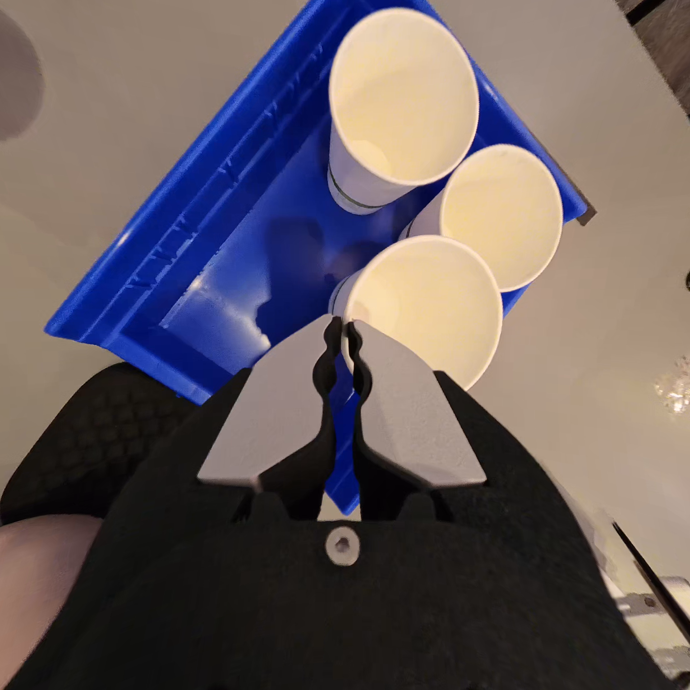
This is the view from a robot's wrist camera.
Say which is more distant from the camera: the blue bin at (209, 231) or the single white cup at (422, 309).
The blue bin
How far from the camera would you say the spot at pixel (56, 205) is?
Approximately 9.0 in
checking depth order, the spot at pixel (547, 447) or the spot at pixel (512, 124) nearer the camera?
The spot at pixel (512, 124)
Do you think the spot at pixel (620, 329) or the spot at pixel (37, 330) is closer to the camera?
The spot at pixel (37, 330)
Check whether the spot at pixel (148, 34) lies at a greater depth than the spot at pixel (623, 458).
No
